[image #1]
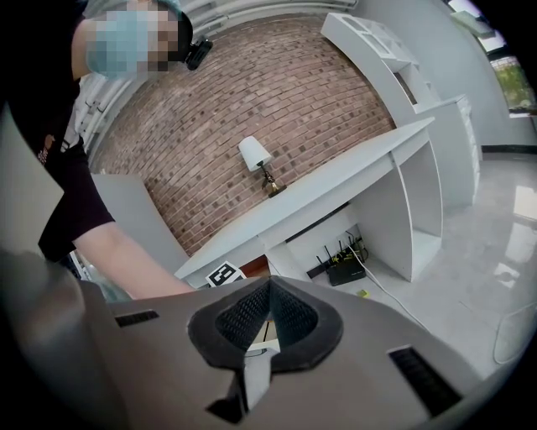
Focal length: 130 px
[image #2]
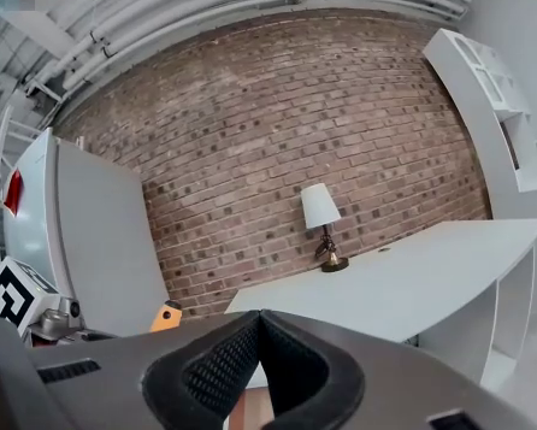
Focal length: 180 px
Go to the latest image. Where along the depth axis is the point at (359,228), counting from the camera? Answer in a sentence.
The estimated depth of the point at (359,228) from the camera is 0.893 meters.
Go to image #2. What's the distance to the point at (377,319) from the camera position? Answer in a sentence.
The estimated depth of the point at (377,319) from the camera is 0.352 meters.
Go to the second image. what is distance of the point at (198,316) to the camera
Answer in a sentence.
Along the camera's viewing axis, the point at (198,316) is 0.898 meters out.
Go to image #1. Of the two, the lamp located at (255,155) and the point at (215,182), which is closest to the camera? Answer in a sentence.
Checking the lamp located at (255,155) against the point at (215,182), the one with less depth is the lamp located at (255,155).
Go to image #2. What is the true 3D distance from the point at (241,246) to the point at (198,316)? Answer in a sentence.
The Euclidean distance from the point at (241,246) to the point at (198,316) measures 0.482 meters.
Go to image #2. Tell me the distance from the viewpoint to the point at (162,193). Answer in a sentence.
The distance between the lens and the point at (162,193) is 0.943 meters.
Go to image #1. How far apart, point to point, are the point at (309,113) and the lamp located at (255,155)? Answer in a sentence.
The direct distance between the point at (309,113) and the lamp located at (255,155) works out to 0.564 meters.
